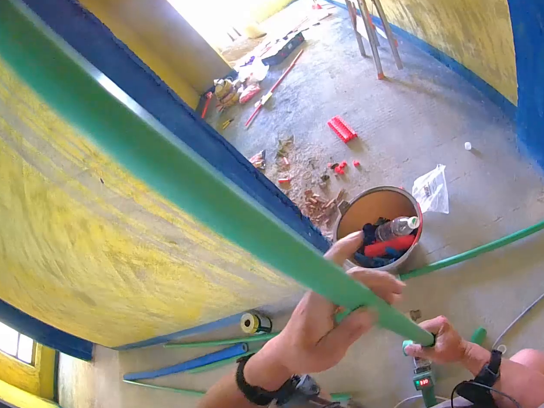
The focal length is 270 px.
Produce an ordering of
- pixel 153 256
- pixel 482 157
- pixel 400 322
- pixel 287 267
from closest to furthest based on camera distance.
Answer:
1. pixel 287 267
2. pixel 400 322
3. pixel 153 256
4. pixel 482 157

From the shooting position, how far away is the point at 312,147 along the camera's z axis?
142.5cm

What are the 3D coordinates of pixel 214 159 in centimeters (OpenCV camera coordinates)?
(-13.4, -10.1, 59.7)

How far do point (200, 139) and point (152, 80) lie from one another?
181 millimetres

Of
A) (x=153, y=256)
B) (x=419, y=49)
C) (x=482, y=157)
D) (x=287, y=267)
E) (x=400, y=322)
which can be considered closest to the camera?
(x=287, y=267)

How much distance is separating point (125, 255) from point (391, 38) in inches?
63.19

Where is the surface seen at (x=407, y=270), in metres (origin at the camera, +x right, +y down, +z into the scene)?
(0.445, 0.220, 0.782)

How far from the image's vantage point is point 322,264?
0.558ft

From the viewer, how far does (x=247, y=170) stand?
700mm

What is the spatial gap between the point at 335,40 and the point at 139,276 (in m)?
2.431

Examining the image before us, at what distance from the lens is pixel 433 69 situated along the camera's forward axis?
1.160 meters

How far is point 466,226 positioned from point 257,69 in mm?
2543

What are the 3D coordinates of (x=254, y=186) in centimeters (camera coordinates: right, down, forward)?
(-4.5, -4.6, 69.8)

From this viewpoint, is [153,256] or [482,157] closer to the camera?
[153,256]

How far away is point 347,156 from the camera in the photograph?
1.236 m

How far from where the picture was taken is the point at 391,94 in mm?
1263

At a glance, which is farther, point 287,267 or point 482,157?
point 482,157

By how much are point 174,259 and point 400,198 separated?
0.767 meters

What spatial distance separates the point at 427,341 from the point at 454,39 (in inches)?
50.90

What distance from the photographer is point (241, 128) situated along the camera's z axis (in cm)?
214.8

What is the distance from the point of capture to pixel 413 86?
120.2 cm

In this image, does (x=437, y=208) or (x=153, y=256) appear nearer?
(x=153, y=256)

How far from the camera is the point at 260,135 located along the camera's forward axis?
6.069ft
